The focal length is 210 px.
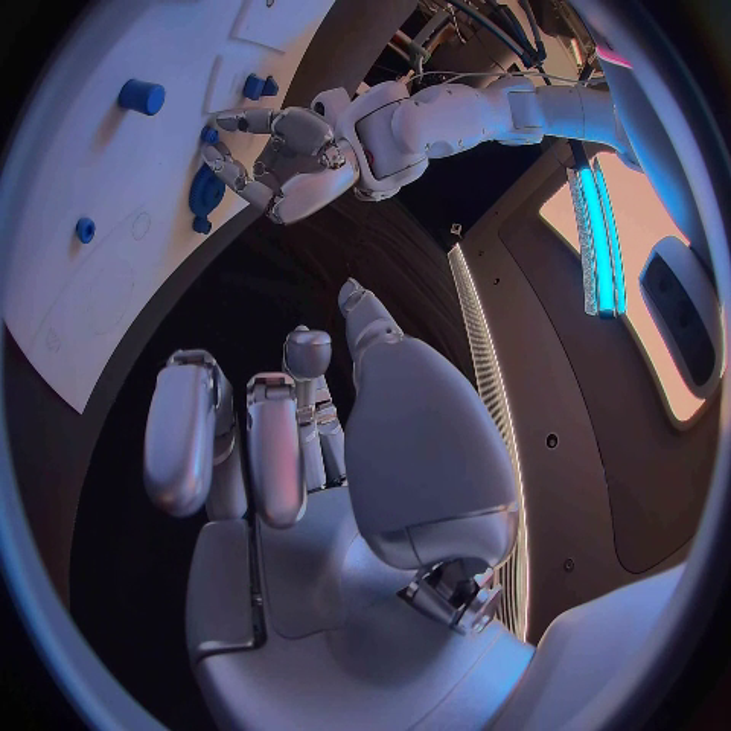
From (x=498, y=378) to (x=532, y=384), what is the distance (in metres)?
0.313

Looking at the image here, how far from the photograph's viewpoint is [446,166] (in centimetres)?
214.6

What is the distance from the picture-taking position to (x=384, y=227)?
174.0cm

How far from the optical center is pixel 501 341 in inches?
62.97

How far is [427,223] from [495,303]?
1.515 meters

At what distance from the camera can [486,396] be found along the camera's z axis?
1.541 metres

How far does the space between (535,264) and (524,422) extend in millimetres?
1248

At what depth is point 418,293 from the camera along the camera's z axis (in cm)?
165.4

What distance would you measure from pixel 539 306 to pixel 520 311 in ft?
0.645

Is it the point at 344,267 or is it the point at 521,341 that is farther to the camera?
the point at 521,341

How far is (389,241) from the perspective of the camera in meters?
1.685

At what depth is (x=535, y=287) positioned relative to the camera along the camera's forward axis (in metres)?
1.408

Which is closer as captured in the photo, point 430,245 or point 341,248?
point 341,248

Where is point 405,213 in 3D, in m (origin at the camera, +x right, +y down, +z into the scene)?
(0.595, -1.578, 2.353)

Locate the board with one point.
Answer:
(92, 305)

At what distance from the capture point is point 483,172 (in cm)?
206.7

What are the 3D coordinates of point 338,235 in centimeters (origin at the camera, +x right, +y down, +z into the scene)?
(-14.0, -68.3, 123.7)
